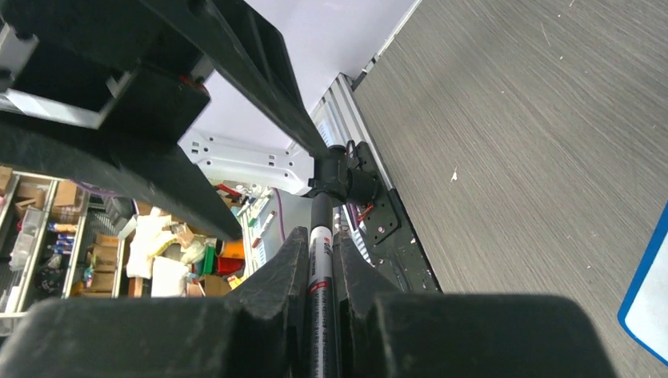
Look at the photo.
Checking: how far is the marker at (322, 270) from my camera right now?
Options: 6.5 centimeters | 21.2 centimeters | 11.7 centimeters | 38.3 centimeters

11.7 centimeters

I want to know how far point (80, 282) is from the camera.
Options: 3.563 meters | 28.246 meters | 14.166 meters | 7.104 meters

3.563 meters

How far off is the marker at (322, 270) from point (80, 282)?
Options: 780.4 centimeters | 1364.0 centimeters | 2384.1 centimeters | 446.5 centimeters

446.5 centimeters

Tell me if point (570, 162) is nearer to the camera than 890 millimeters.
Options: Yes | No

Yes

